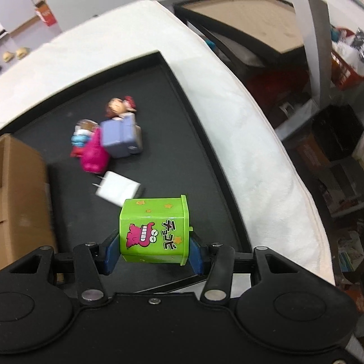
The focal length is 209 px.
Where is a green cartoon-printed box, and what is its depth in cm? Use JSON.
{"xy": [155, 229], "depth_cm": 12.0}
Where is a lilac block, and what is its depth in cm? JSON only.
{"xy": [120, 138], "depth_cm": 20.6}
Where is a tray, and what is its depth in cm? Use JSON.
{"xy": [205, 157], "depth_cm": 22.2}
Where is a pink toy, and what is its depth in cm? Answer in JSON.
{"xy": [94, 158], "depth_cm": 22.0}
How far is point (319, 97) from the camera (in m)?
0.326
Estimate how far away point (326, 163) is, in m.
0.457
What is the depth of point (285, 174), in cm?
19.3
